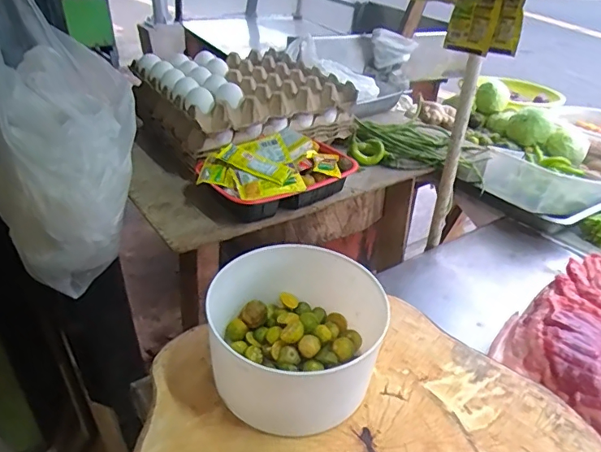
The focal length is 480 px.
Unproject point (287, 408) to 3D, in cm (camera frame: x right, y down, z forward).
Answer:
(-1.1, 15.3, 40.4)

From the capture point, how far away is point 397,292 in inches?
29.20

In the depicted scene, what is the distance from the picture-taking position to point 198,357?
50.0cm

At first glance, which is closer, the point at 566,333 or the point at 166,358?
the point at 166,358

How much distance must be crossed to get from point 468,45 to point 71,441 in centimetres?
119.4

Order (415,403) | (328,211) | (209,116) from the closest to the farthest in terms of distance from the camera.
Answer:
(415,403)
(209,116)
(328,211)

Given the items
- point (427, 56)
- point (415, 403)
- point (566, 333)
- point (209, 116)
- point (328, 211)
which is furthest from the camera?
point (427, 56)

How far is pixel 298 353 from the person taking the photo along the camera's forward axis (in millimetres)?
477

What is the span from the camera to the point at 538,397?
48.9cm

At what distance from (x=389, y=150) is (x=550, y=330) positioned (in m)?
0.364

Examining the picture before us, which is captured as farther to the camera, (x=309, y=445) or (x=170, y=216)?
(x=170, y=216)

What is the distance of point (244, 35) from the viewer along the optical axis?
2.056 meters

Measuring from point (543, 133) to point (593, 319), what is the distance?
523mm

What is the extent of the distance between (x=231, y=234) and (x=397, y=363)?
0.260 m

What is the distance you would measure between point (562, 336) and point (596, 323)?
0.197 ft

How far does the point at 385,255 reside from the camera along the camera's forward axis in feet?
3.062

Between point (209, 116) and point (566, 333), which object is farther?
point (209, 116)

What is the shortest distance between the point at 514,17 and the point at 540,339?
16.30 inches

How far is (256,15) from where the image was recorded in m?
2.075

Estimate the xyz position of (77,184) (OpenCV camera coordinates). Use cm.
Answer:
(-26.6, -4.9, 57.4)

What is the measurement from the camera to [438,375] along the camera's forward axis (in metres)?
0.504

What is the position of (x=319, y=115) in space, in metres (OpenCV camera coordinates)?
(0.031, -0.180, 0.787)

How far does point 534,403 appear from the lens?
1.579ft
